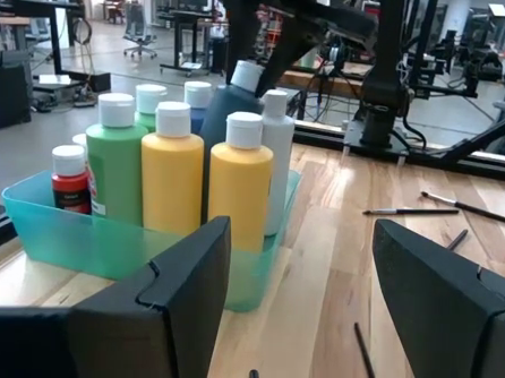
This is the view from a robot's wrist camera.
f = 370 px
> If the white bottle at (276, 139) and the blue bottle at (196, 88) were packed in a box in reverse order from how the photo shows them, which side would the blue bottle at (196, 88) be on, left or right?
right
> To move the view from the blue bottle at (196, 88) over to the white bottle at (276, 139), should the camera pan left or right?
right
